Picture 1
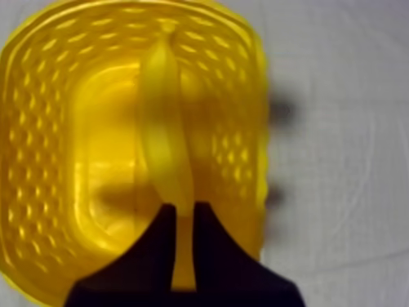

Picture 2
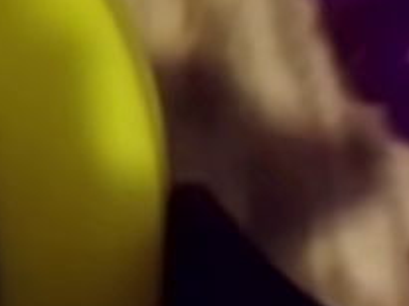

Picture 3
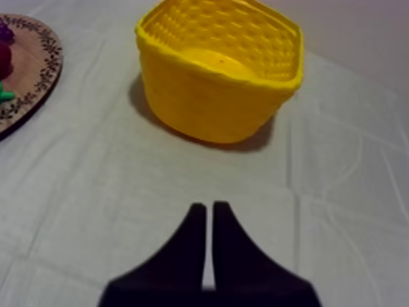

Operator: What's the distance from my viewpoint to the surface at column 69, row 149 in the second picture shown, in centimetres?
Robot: 12.3 cm
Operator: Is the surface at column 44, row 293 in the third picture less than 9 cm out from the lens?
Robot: no
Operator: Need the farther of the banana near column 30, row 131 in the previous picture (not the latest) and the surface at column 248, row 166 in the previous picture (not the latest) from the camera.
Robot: the surface at column 248, row 166 in the previous picture (not the latest)
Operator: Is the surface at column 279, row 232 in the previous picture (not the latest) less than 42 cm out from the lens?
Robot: yes
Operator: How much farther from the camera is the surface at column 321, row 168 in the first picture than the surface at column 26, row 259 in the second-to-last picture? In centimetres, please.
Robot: 17.5 cm
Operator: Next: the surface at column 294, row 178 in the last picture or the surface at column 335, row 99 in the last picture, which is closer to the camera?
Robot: the surface at column 294, row 178 in the last picture
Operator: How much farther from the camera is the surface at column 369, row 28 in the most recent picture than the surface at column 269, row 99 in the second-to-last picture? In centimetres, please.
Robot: 35.5 cm
